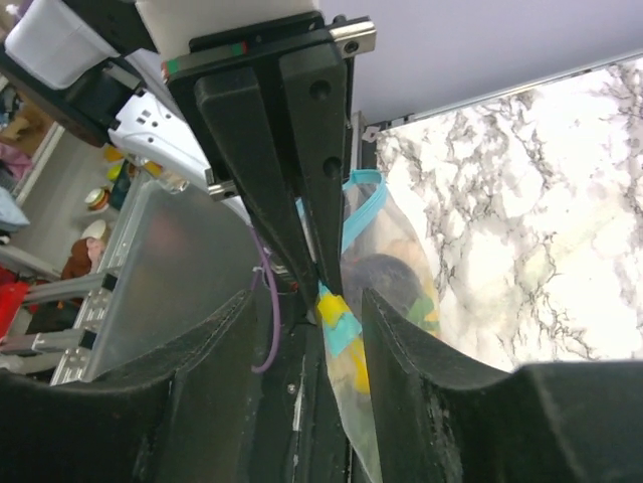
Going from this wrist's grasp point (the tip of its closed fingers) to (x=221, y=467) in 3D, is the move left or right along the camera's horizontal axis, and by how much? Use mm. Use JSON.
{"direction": "left", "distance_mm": 19}

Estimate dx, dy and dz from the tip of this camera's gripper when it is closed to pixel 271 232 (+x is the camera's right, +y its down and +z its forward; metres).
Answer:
(-0.016, -0.024, 0.020)

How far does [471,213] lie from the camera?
51.4cm

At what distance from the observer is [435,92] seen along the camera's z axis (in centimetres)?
65.8

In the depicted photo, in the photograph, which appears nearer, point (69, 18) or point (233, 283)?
point (69, 18)

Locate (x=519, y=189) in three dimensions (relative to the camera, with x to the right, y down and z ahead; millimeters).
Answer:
(250, -69, 501)

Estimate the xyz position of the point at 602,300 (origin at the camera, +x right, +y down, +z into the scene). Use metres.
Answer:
(0.285, 0.058, 0.399)

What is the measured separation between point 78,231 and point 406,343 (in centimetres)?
267.6

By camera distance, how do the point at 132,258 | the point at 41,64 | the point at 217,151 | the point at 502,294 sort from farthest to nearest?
the point at 132,258 > the point at 502,294 > the point at 41,64 > the point at 217,151

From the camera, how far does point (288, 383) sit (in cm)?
50.5

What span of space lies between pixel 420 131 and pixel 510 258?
264 millimetres

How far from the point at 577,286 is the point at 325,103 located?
1.300 ft

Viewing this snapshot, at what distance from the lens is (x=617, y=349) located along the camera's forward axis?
373 mm

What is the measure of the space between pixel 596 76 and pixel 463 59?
18.1 centimetres

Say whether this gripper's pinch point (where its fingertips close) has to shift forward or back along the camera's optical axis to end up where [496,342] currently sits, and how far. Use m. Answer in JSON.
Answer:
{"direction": "forward", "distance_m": 0.274}

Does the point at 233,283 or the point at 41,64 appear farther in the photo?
the point at 233,283

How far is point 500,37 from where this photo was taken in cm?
56.9

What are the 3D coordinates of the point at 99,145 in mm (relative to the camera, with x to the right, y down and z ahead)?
(-260, -114, 453)

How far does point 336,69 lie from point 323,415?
0.425m

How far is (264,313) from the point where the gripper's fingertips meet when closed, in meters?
0.444

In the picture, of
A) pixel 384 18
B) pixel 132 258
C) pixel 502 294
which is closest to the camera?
pixel 502 294

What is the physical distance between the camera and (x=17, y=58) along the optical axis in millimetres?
355

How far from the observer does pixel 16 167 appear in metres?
1.800

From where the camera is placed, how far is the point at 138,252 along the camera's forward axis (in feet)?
2.623

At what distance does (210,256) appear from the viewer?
0.696 meters

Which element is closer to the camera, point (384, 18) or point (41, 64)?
point (41, 64)

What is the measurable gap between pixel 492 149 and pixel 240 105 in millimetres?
499
